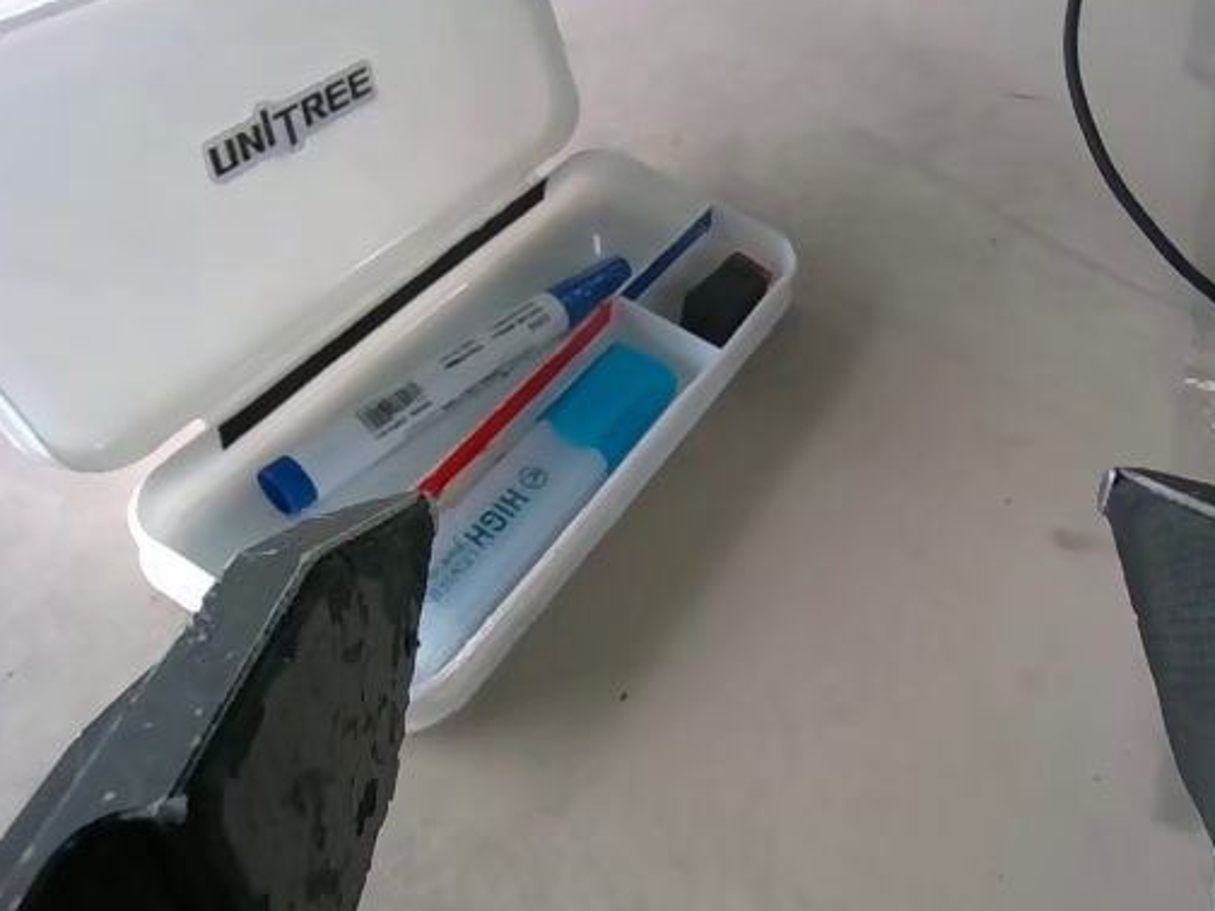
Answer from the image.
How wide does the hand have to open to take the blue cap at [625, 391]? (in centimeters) 2.3 cm
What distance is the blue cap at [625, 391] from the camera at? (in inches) 10.0 in
